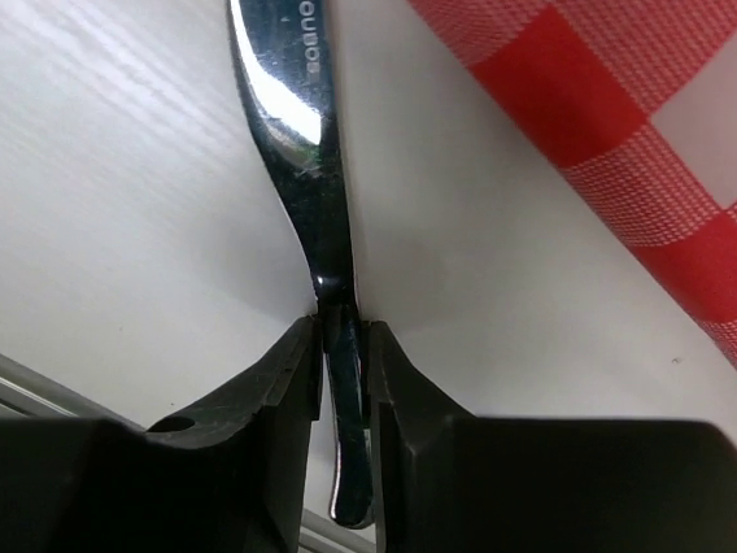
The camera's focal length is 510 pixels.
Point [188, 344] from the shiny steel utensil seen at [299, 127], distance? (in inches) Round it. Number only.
3

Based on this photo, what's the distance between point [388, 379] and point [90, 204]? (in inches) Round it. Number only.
4

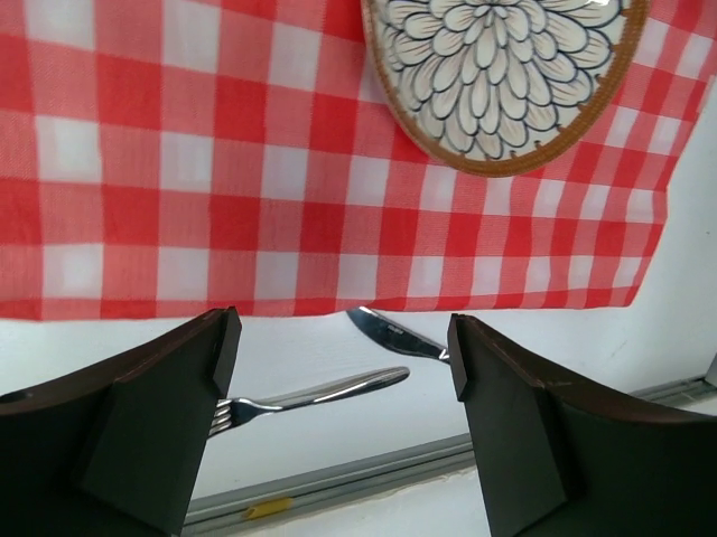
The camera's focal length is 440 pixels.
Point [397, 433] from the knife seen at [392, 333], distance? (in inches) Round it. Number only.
4

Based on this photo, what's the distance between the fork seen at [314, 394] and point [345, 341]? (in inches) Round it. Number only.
2

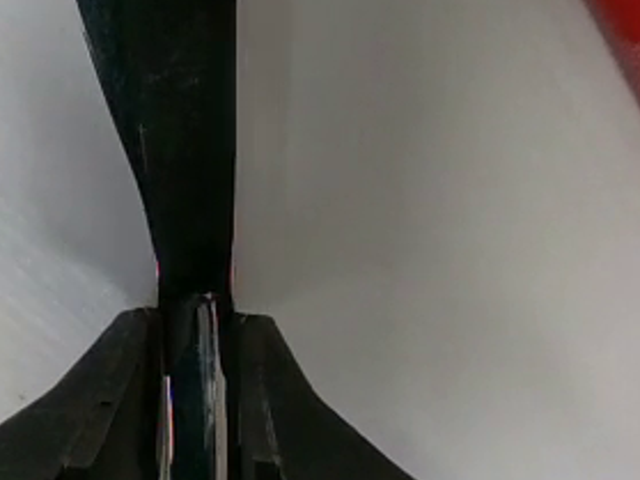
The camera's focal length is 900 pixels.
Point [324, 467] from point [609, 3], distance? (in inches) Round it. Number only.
3

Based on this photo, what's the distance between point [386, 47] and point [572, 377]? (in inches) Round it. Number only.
3

